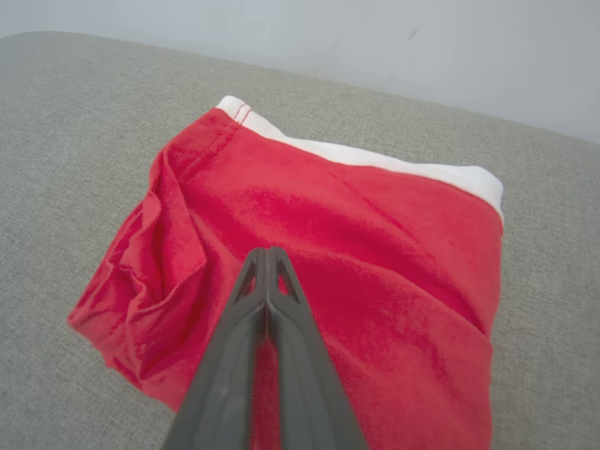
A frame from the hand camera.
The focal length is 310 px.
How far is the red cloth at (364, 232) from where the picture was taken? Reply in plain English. The distance from the camera to the red cloth at (364, 232) is 13.1 centimeters.
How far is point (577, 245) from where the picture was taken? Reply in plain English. The distance from the camera to point (577, 245) is 18.2 centimeters.
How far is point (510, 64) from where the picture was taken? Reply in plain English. The distance from the camera to point (510, 64) is 38.2 centimeters.
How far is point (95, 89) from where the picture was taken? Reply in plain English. The distance from the camera to point (95, 89) is 27.8 centimeters.
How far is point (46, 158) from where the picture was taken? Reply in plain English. The distance from the camera to point (46, 158) is 21.7 centimeters.
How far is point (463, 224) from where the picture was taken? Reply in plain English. The distance from the camera to point (463, 224) is 13.8 centimeters.
